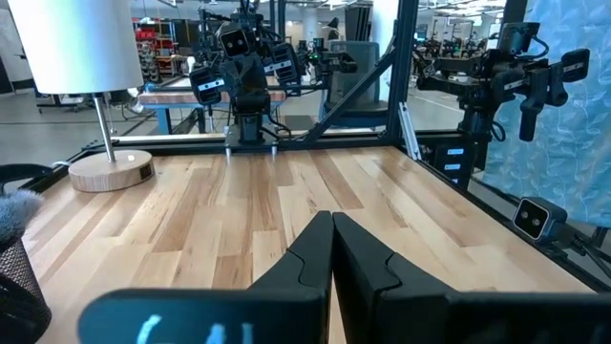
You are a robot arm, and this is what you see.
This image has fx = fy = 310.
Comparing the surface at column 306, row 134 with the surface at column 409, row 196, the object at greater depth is the surface at column 306, row 134.
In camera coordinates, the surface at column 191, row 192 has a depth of 0.539 m.
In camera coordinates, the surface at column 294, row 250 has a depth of 0.075 m.
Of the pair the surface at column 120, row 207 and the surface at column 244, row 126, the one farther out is the surface at column 244, row 126.
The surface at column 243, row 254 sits 0.380 m from the camera.
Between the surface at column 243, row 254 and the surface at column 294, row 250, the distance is 0.325 m.
